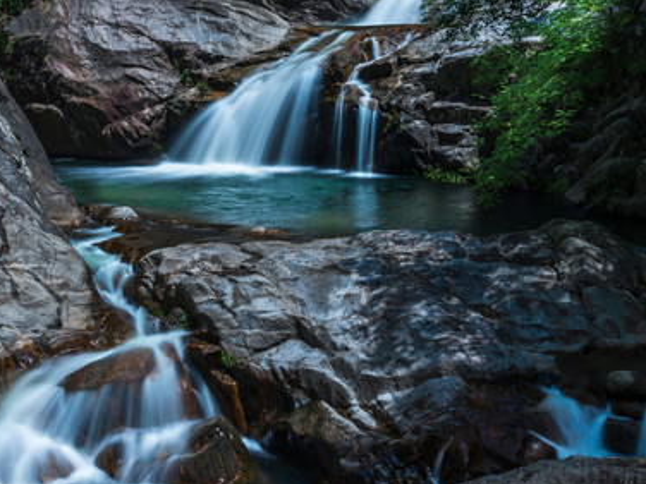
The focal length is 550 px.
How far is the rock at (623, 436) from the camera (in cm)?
394.9
